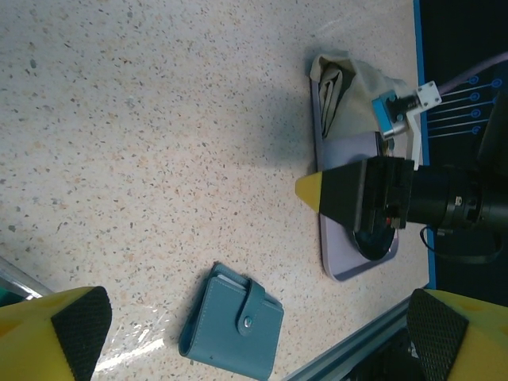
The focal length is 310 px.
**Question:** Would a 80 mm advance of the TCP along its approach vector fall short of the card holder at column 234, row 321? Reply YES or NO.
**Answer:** YES.

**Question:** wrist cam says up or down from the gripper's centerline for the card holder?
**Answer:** Down.

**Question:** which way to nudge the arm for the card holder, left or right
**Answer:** Left.

